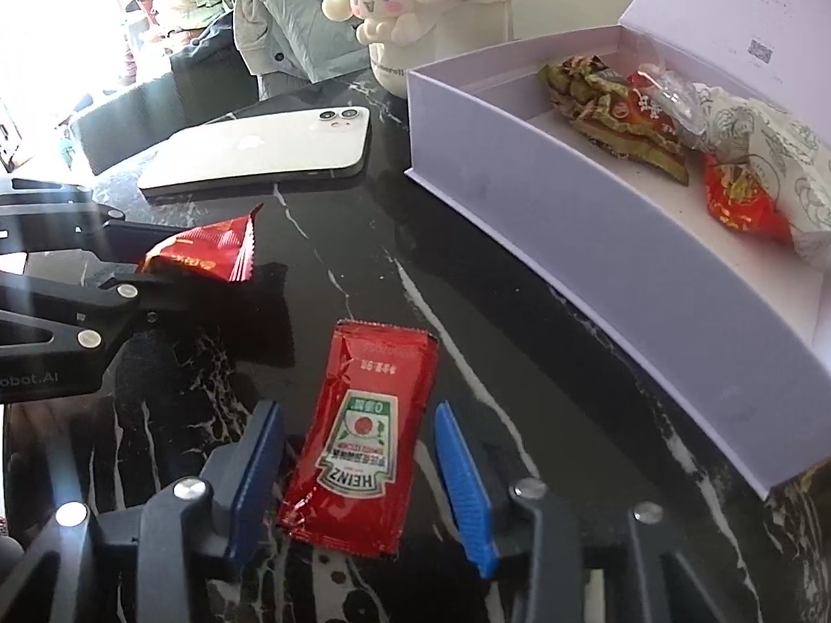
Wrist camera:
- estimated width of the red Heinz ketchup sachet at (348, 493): 33 mm
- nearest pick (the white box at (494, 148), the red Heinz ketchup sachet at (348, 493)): the red Heinz ketchup sachet
